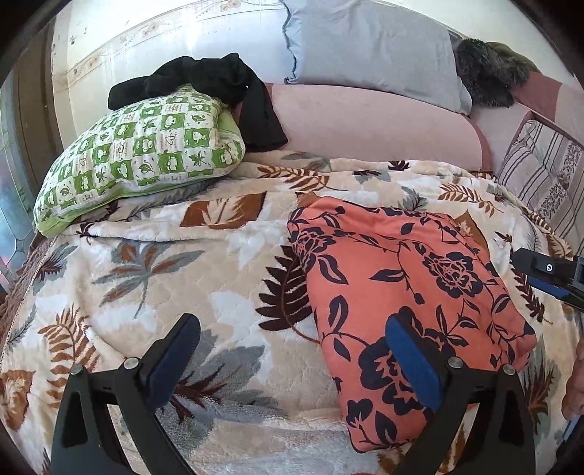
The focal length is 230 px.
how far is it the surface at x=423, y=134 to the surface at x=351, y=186 About 28.9 centimeters
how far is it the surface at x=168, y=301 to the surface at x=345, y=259 About 18.7 centimeters
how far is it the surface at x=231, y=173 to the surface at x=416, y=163 About 42.9 centimeters
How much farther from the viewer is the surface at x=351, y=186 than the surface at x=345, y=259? About 21.1 centimeters
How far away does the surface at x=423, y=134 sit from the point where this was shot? About 43.9 centimeters
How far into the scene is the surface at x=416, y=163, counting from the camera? About 45.3 centimeters
